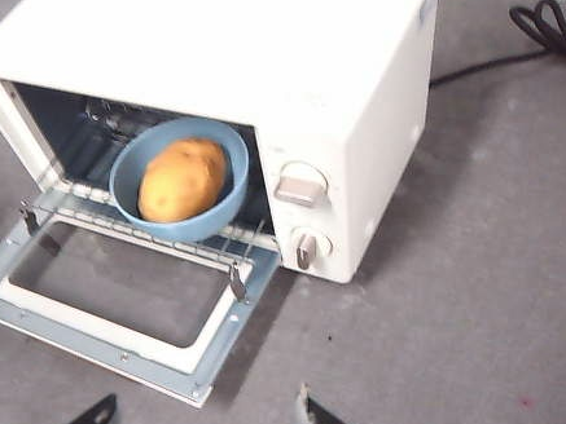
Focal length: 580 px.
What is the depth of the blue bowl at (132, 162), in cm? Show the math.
Actual span ≈ 11.8 cm
Edge pixels: (111, 173), (246, 183)
Span in the image = √((246 − 111)² + (183 − 173)²) = 135 px
Depth = focal length × actual span ÷ span in the image = 580 × 11.8 ÷ 135 = 50.7 cm
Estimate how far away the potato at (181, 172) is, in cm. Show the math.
Actual span ≈ 7.0 cm
Edge pixels: (181, 140), (181, 220)
Span in the image = 220 − 140 = 80 px
Depth = focal length × actual span ÷ span in the image = 580 × 7.0 ÷ 80 = 50.8 cm
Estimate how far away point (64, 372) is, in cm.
57.0
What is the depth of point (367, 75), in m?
0.399
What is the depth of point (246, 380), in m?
0.524
